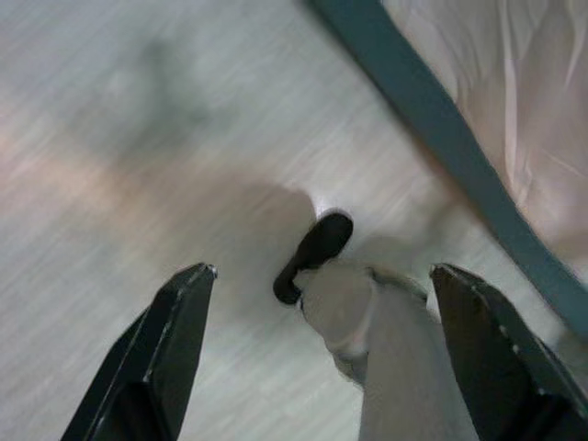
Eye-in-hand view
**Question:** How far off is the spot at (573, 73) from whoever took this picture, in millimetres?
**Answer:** 354mm

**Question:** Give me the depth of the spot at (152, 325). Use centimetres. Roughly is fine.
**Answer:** 8cm

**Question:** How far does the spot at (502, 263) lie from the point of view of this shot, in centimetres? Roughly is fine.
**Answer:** 72cm

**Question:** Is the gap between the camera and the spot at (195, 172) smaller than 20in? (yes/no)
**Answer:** no

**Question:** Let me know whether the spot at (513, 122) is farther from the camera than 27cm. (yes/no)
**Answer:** yes

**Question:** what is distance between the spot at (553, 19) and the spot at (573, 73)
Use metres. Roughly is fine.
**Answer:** 0.05m

